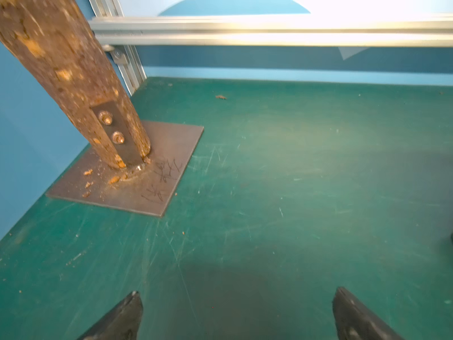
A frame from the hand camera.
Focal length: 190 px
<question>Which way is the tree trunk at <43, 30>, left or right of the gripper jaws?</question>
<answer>Left</answer>
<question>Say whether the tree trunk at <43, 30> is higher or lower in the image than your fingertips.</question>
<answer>Higher</answer>
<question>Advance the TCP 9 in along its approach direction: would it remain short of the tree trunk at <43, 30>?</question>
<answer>No</answer>
